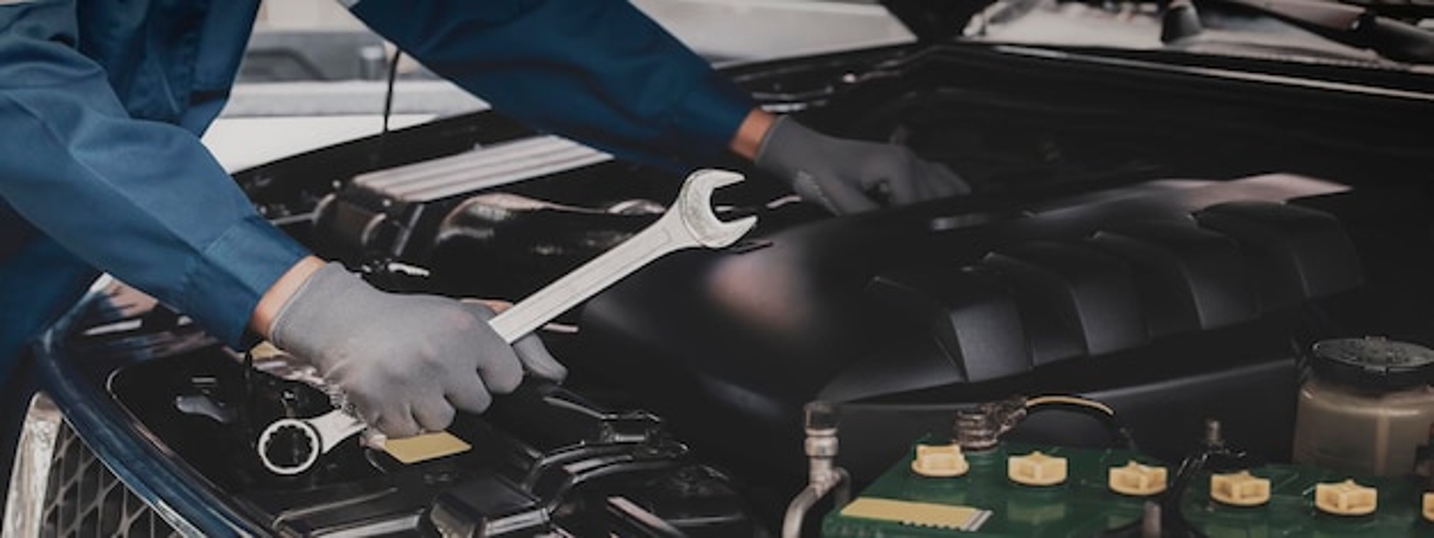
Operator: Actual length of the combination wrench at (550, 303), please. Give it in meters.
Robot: 0.3 m.
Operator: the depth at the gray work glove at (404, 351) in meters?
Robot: 1.4 m.
